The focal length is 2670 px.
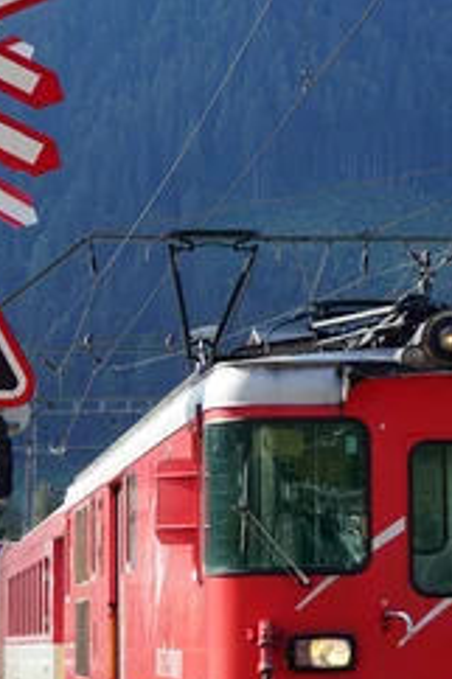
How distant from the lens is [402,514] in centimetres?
1271

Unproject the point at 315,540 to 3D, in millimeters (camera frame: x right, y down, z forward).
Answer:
(426, 952, 12688)

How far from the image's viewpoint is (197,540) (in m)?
13.1

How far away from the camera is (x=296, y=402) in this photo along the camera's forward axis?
12775 millimetres

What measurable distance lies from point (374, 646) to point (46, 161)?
117 inches

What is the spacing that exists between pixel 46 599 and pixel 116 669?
33.5ft

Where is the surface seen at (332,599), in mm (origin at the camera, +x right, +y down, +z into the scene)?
(502, 1220, 12581)

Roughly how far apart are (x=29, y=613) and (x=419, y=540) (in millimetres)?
19481

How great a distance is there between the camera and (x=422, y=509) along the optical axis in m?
12.8

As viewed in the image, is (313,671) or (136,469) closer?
(313,671)

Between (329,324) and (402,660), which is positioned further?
(329,324)

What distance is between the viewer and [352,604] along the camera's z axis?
12.6 m

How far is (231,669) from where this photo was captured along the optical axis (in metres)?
12.5

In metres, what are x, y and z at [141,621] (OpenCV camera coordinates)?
(-0.50, 1.66, 15.79)

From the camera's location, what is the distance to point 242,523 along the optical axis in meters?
12.7

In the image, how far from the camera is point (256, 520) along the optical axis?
499 inches

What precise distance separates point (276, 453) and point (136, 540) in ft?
11.9

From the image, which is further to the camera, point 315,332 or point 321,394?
point 315,332

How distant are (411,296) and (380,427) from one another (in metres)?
1.24

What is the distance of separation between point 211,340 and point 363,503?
12.9ft

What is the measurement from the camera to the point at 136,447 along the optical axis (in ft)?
53.3
